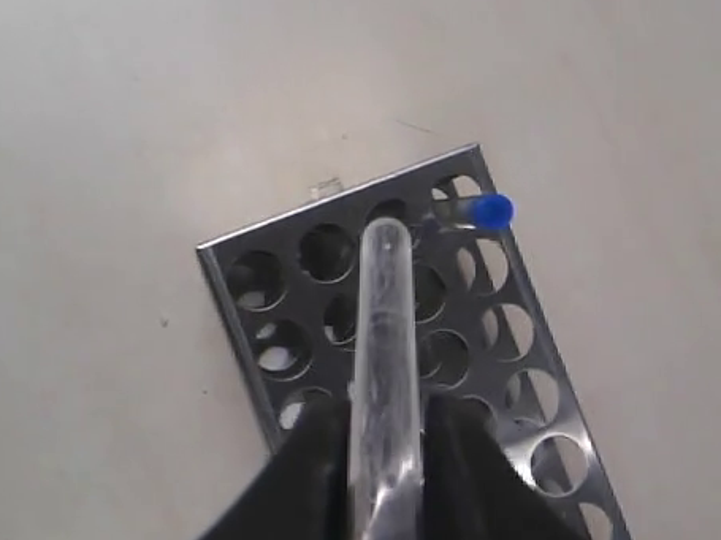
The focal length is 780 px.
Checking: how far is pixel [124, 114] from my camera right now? 34.7 centimeters
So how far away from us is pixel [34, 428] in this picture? 33.3 centimeters
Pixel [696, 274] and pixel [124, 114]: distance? 28.7 centimeters
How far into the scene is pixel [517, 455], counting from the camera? 28.2 centimeters
